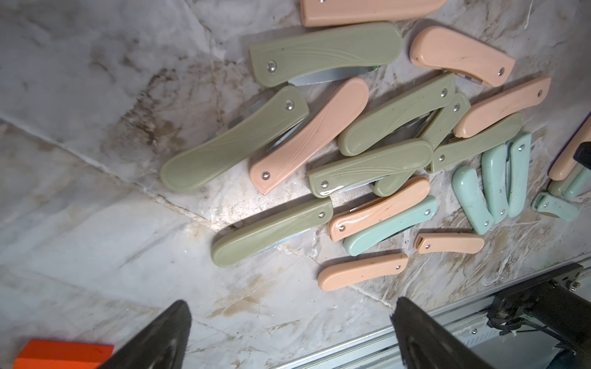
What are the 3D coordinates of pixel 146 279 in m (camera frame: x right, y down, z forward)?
(-0.105, 0.059, 0.150)

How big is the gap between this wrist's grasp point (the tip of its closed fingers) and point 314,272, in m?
0.105

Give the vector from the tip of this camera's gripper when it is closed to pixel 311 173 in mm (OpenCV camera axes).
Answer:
(14, -63, 54)

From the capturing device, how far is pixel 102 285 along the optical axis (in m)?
0.143

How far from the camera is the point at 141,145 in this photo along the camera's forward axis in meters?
0.121

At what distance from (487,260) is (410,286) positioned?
0.415 feet

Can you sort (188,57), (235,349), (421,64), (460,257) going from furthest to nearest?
(460,257) > (235,349) > (421,64) > (188,57)

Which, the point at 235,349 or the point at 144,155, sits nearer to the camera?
the point at 144,155

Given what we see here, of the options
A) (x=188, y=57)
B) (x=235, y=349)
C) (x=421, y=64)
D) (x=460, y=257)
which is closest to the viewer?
(x=188, y=57)

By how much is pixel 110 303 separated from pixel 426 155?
0.831 ft

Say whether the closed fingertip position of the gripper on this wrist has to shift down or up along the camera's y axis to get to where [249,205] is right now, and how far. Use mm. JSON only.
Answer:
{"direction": "up", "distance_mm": 41}

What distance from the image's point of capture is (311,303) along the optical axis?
8.23 inches

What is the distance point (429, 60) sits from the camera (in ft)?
0.463

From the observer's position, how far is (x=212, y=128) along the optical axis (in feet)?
0.421

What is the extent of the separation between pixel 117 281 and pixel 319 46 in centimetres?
19.6

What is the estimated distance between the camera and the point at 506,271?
0.306m

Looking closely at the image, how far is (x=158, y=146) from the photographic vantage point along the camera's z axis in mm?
123

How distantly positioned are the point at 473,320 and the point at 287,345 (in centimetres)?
31.5

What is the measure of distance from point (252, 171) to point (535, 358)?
0.819 meters

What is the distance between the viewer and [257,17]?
0.115m

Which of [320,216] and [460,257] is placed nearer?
[320,216]

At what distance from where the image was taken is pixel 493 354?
40.9 centimetres

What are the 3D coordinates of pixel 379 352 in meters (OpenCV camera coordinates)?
(0.120, 0.206, 0.283)

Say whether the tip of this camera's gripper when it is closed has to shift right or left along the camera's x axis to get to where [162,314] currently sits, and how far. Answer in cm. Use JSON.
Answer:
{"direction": "left", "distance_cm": 5.1}

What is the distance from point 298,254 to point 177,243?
95mm

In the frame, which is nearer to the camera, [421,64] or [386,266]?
[421,64]

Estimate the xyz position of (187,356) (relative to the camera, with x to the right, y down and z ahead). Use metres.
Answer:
(-0.094, 0.140, 0.187)
